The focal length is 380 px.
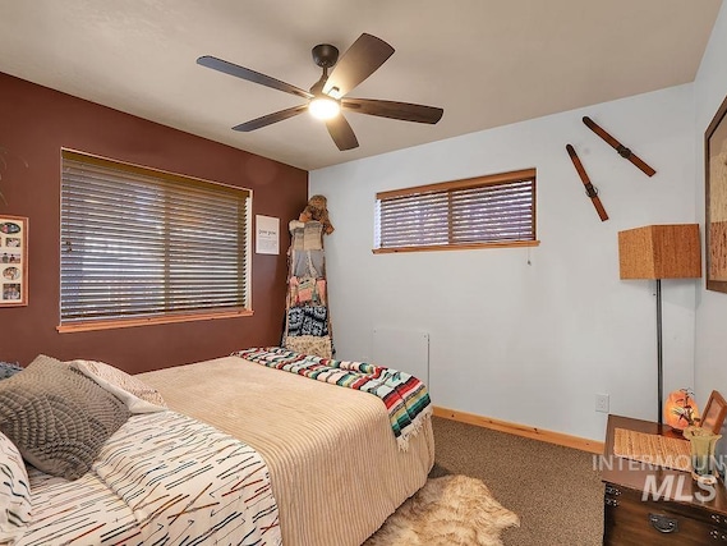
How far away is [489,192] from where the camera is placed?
3.24 m

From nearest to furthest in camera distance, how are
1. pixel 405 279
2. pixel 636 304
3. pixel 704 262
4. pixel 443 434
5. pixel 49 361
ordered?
pixel 49 361 < pixel 704 262 < pixel 636 304 < pixel 443 434 < pixel 405 279

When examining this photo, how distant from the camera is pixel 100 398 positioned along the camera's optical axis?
1.54 meters

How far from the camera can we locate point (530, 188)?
119 inches

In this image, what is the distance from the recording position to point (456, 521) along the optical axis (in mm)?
1903

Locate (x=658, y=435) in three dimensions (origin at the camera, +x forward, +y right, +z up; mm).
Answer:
(1859, 1468, -806)

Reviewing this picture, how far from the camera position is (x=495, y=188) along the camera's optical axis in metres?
3.22

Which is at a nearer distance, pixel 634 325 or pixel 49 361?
pixel 49 361

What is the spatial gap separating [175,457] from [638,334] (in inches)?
110

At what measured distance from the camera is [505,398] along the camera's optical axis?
3.07 meters

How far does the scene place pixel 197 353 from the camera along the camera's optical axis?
132 inches

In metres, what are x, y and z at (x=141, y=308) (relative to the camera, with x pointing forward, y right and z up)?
(3.06, -1.78, -0.29)

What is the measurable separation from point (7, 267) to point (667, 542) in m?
3.56

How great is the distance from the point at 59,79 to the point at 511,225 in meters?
3.33

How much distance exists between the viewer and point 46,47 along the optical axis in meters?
2.06

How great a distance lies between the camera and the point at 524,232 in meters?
3.07

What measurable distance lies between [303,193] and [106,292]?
7.24 ft

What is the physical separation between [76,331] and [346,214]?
2545 millimetres

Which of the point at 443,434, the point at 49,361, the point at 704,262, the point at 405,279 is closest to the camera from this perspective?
the point at 49,361

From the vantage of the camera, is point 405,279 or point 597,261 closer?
point 597,261

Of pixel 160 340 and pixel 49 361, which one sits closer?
pixel 49 361

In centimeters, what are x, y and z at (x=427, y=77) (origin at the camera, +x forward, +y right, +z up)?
(234, 40, 121)

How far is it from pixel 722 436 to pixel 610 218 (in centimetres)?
156
